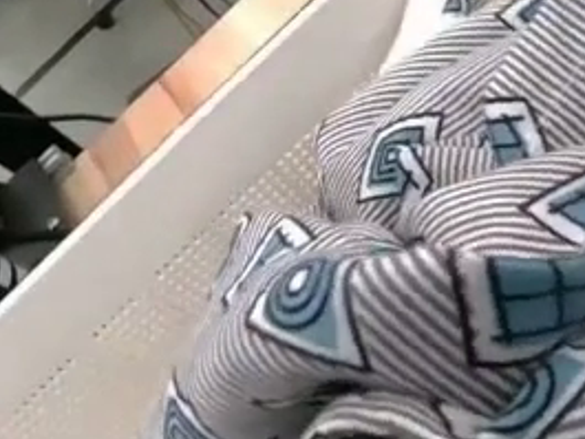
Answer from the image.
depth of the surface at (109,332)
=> 23.6 centimetres
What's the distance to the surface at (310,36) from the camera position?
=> 21.4 centimetres
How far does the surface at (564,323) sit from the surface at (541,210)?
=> 1.5 centimetres
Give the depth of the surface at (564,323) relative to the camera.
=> 7.5 centimetres
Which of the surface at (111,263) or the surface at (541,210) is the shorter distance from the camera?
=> the surface at (541,210)
